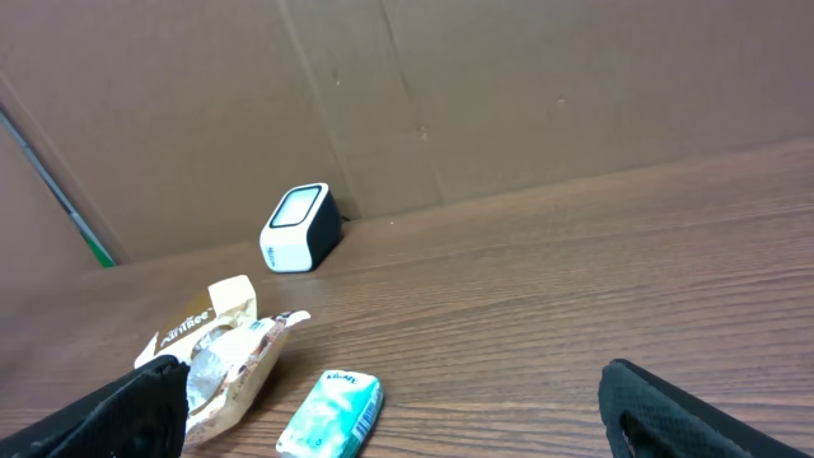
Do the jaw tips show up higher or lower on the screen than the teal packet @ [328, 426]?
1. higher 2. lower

1

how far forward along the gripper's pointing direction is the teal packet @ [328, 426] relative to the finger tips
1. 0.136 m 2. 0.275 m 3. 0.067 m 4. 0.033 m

1

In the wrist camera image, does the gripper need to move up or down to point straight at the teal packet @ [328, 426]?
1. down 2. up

1

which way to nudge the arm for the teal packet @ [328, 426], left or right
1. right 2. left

2

